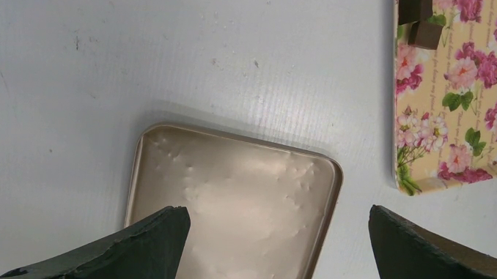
Input: What's the straight-line gap from fingertip to the tan lid near (232, 213)?
A: 7.3 cm B: 10.5 cm C: 5.0 cm D: 15.2 cm
Output: D: 15.2 cm
